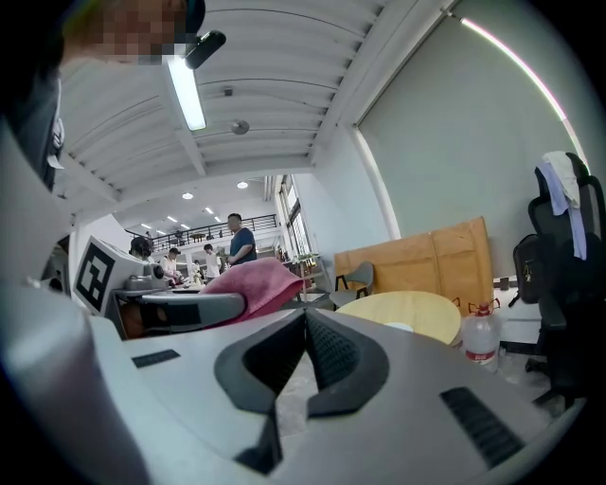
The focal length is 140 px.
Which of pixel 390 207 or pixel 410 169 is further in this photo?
pixel 390 207

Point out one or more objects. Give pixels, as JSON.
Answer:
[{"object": "plate", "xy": [402, 328]}]

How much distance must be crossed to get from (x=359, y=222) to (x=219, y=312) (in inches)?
77.01

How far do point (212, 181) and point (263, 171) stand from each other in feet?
3.17

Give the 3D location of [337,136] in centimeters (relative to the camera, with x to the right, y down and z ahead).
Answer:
(52.6, -155.5, 189.2)

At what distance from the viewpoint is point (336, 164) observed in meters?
2.09

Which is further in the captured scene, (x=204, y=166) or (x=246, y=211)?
(x=246, y=211)

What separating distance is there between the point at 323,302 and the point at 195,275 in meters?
2.98

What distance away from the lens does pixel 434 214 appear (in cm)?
105.6

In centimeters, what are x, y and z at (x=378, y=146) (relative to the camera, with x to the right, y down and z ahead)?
(94.1, -114.8, 148.5)

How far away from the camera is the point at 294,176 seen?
393.9cm

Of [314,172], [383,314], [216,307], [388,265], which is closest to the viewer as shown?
[216,307]

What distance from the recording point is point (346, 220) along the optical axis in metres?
2.14

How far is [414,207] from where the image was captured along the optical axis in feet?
4.07

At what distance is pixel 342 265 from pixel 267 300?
2316 millimetres

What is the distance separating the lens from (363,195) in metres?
1.69

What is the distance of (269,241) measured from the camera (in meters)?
4.89

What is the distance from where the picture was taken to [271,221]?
4954 mm
